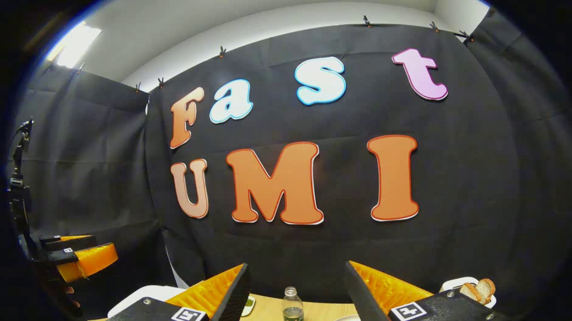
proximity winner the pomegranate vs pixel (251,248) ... not in view
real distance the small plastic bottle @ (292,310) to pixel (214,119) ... 0.814 m
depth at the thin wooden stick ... no thin wooden stick in view
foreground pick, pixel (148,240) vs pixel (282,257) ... pixel (282,257)
